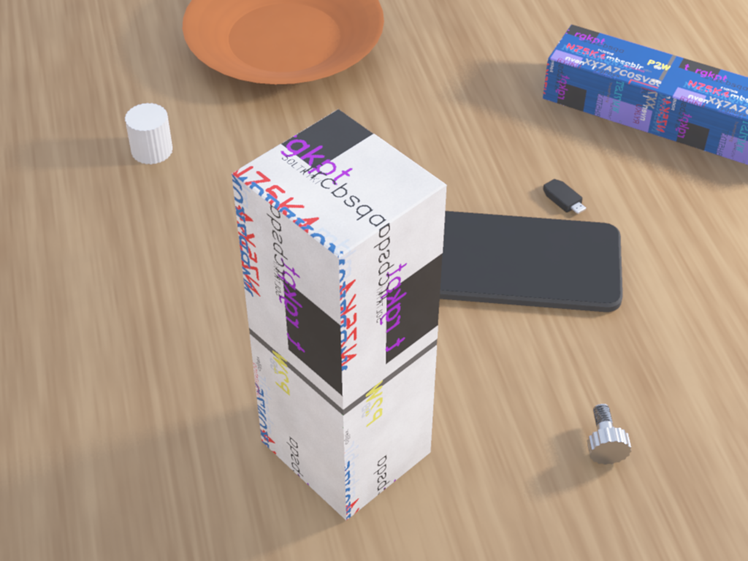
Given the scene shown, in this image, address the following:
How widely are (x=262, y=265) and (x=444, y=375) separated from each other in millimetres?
203

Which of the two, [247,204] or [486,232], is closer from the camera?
[247,204]

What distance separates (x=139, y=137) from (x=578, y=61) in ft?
1.05

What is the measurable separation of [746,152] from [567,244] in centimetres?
16.1

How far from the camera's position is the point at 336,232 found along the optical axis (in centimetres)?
55.9

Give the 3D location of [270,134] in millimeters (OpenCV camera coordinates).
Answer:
(-76, -107, 927)

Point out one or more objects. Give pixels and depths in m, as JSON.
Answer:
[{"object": "phone", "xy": [531, 261], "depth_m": 0.832}, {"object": "plate", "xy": [282, 36], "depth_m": 0.999}]

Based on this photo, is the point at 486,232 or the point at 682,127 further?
the point at 682,127

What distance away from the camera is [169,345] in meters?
0.80

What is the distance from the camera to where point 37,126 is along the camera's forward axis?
3.063 feet

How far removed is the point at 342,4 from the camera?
3.337 feet

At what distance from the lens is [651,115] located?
3.005 ft

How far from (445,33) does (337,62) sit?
0.333 ft

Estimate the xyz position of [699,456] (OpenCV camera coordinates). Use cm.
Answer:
(19.0, 10.3, 73.9)

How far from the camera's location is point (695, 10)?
102.9 centimetres

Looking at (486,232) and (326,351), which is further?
(486,232)

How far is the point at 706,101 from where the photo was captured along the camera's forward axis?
89.3 centimetres

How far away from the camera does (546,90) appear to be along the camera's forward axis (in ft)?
3.11
